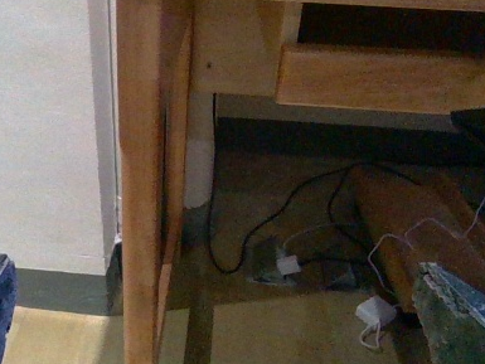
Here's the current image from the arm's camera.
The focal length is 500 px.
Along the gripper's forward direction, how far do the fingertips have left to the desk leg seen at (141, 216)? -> about 35 cm
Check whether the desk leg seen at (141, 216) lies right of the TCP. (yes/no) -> no
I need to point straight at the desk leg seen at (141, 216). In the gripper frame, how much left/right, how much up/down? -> left: 4 cm, down: 23 cm
